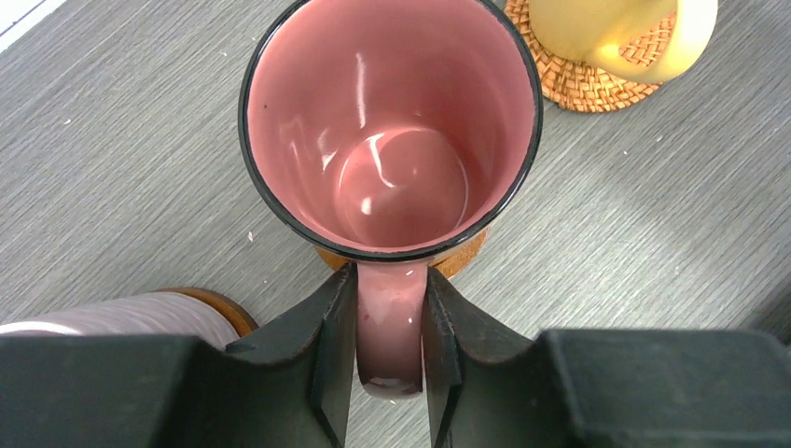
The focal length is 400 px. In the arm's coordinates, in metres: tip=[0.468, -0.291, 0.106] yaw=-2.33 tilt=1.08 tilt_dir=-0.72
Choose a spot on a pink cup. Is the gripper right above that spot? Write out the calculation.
Pink cup: at (391, 98)
Where the gripper would land: (388, 274)
Gap right in the image ≈ 0.002 m
Gap up in the image ≈ 0.065 m
Image right, in the arm's axes = (cos(yaw), sin(yaw)) = (cos(-2.33), sin(-2.33)) = (-0.688, -0.725)
Image up, in the arm's axes = (-sin(yaw), cos(yaw)) = (0.725, -0.688)
Move = gap right * image right + gap up * image up = 0.002 * (-0.688, -0.725) + 0.065 * (0.725, -0.688) = (0.046, -0.046) m
New position = tip + move = (0.468, -0.291) + (0.046, -0.046) = (0.514, -0.337) m
Distance to move = sqrt(0.046^2 + (-0.046)^2) = 0.065 m
Lined up (within 0.02 m)? 0.065 >= 0.02, so no
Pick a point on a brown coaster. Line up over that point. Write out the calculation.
Brown coaster: at (586, 91)
Where the gripper would land: (388, 274)
Gap right in the image ≈ 0.109 m
Gap up in the image ≈ 0.113 m
Image right, in the arm's axes = (cos(yaw), sin(yaw)) = (cos(-2.33), sin(-2.33)) = (-0.688, -0.725)
Image up, in the arm's axes = (-sin(yaw), cos(yaw)) = (0.725, -0.688)
Move = gap right * image right + gap up * image up = 0.109 * (-0.688, -0.725) + 0.113 * (0.725, -0.688) = (0.007, -0.157) m
New position = tip + move = (0.468, -0.291) + (0.007, -0.157) = (0.475, -0.448) m
Distance to move = sqrt(0.007^2 + (-0.157)^2) = 0.157 m
Lined up already (within 0.02 m)? 0.157 >= 0.02, so no
